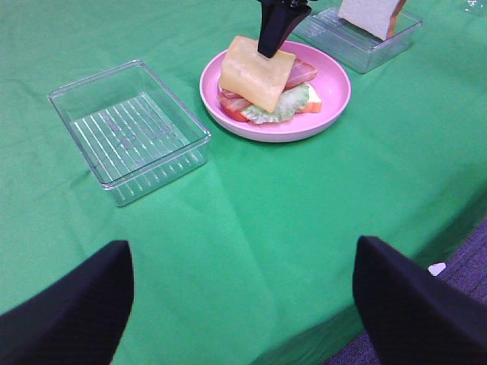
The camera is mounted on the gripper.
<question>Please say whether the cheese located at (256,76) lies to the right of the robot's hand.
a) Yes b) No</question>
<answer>a</answer>
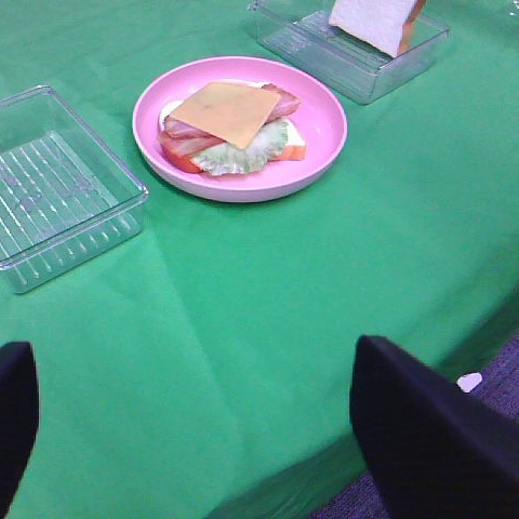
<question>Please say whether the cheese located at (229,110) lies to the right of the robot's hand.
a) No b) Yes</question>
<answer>b</answer>
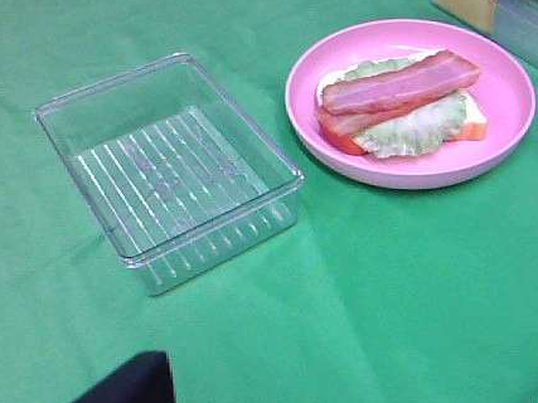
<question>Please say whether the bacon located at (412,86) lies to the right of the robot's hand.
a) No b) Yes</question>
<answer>b</answer>
